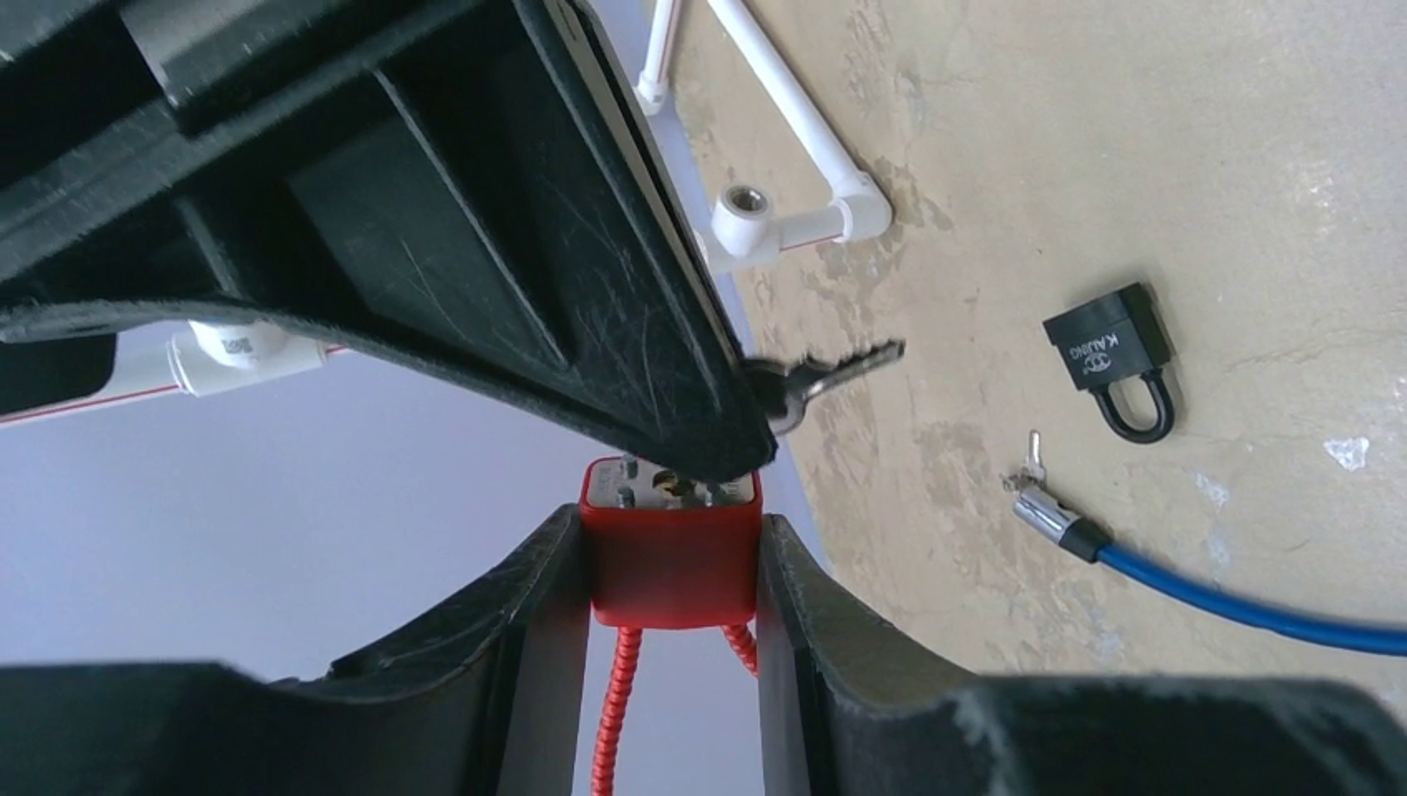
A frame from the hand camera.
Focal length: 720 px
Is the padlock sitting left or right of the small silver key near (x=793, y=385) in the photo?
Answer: right
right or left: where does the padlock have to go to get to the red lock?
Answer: left
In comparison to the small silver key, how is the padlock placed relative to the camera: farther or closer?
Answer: farther
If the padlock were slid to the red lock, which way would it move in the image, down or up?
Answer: down
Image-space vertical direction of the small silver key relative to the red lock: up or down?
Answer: up
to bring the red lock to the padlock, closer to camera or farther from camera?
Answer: farther
